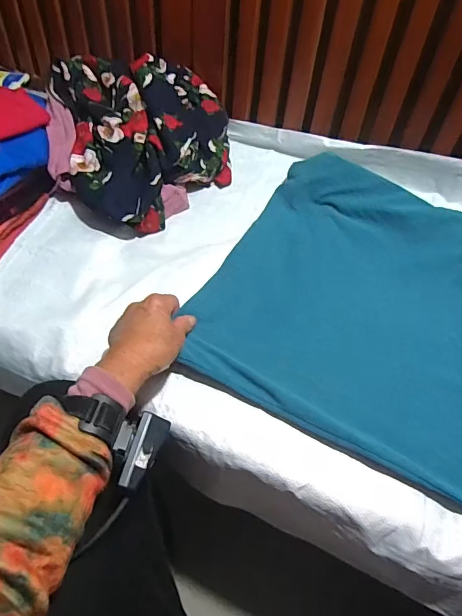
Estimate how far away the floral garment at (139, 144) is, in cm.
63.1
